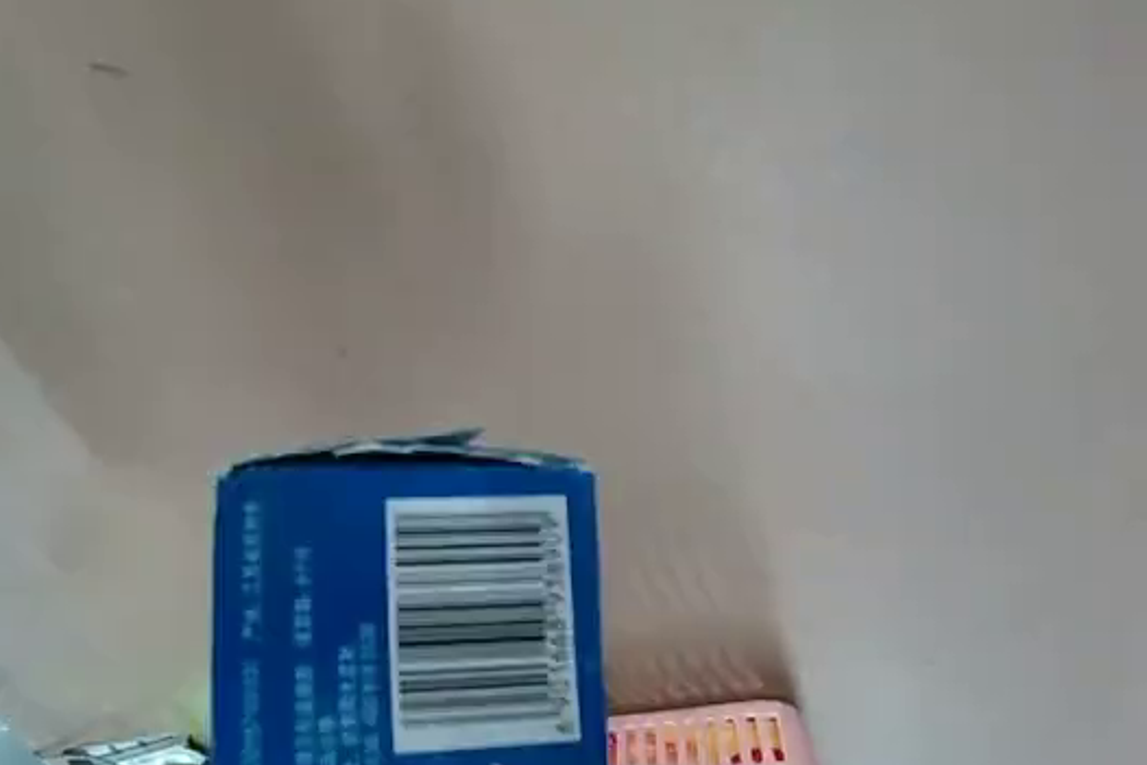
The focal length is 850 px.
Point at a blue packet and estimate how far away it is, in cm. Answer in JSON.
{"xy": [411, 702], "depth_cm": 10.0}
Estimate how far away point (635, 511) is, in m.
0.61
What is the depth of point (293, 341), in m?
0.55
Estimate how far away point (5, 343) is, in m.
0.57
